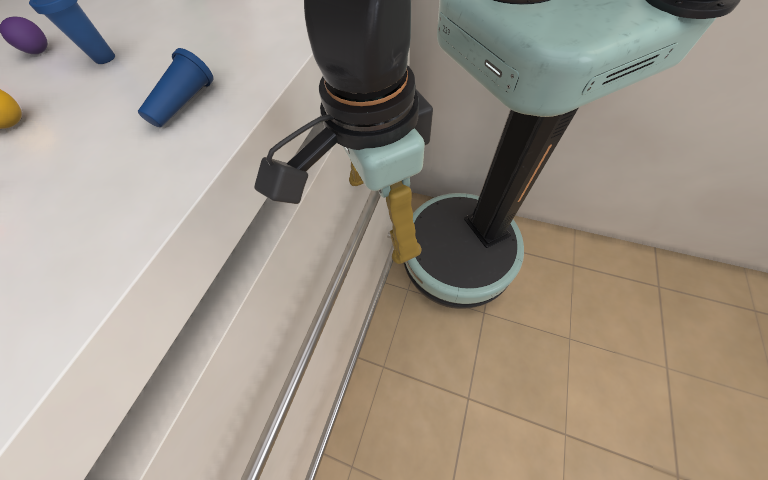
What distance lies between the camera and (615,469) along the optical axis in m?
0.84

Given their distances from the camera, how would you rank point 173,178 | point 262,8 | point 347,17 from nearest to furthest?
point 347,17, point 173,178, point 262,8

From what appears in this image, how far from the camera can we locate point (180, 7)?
48.3cm

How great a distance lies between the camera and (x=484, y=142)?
1.01 meters

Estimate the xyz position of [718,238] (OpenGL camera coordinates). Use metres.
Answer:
(1.193, 0.005, -1.025)

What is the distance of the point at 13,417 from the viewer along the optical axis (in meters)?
0.19

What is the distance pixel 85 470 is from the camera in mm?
239

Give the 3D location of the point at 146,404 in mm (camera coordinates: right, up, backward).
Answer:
(-250, -173, -302)

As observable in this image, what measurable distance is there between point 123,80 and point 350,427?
3.365 ft

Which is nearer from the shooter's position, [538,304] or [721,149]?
[721,149]

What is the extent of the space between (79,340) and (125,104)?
299 mm

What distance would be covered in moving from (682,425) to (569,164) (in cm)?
87.9

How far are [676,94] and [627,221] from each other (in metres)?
0.53

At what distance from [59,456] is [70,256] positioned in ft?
0.52

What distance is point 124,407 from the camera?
0.26 metres

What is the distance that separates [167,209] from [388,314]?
92.3cm

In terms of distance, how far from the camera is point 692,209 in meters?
0.96

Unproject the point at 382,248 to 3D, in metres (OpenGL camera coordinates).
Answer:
(-0.005, -0.030, -1.019)

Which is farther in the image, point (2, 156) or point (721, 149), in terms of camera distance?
point (721, 149)

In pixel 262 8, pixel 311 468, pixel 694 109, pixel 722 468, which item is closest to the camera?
pixel 262 8

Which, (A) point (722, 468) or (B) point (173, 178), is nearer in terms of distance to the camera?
(B) point (173, 178)

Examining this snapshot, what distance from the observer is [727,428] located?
2.859ft

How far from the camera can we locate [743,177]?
81.9 centimetres
